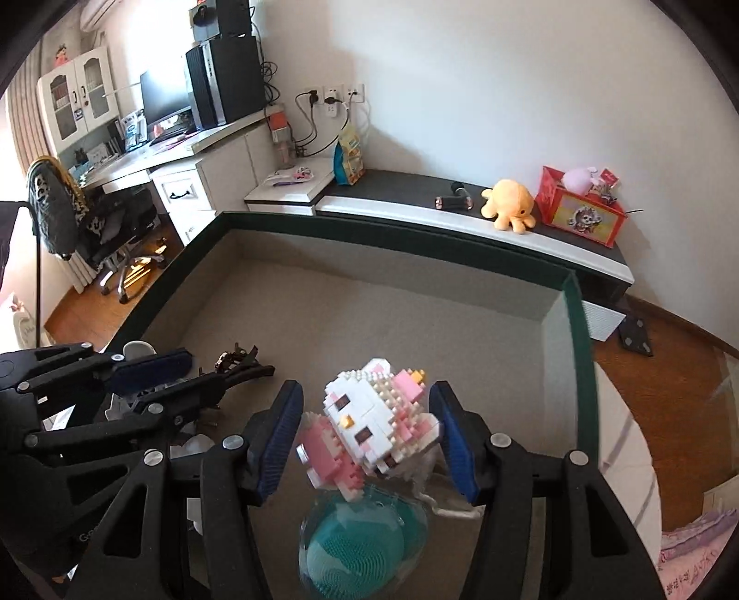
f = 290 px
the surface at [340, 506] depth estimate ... 0.106m
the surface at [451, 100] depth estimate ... 0.791m
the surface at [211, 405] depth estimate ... 0.141m
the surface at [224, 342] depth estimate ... 0.193m
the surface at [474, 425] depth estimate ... 0.084m
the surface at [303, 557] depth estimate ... 0.093m
